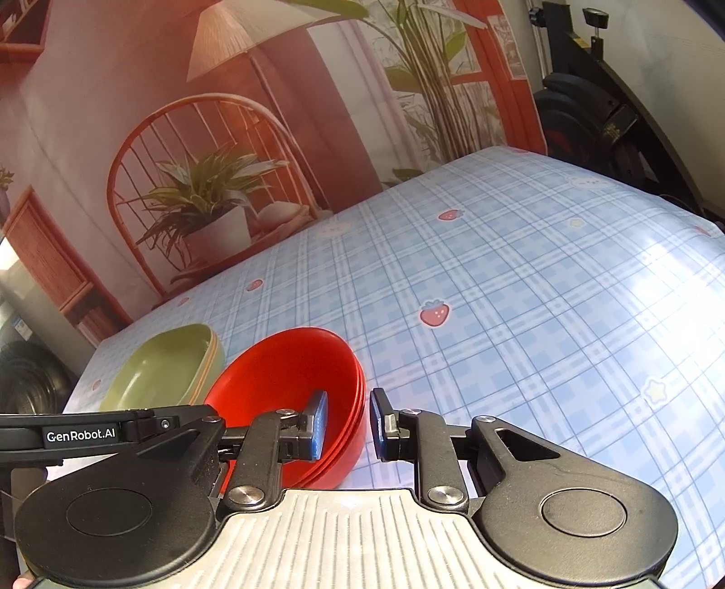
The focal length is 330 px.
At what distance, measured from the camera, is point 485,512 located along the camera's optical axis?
5.0 cm

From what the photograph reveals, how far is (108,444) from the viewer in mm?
182

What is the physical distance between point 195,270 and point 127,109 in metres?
0.38

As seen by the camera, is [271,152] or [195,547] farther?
[271,152]

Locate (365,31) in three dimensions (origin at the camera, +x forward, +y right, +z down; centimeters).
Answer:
(44.3, 3.4, -50.4)

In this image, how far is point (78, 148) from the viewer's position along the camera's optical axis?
18.15 inches

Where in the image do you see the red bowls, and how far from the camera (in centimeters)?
(290,385), 20.1 centimeters

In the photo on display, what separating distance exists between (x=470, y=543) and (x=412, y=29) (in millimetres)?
688

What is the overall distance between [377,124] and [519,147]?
0.31m

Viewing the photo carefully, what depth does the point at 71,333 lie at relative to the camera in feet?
3.70

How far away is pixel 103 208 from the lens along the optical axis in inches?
21.82

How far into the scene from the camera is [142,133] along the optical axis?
1.591 feet

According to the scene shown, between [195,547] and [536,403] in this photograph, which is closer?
[195,547]

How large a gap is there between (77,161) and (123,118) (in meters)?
0.14

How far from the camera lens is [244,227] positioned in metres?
0.64

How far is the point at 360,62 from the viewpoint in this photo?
0.48 meters

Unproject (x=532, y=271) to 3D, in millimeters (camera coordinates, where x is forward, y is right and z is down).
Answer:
(255, 157, -38)
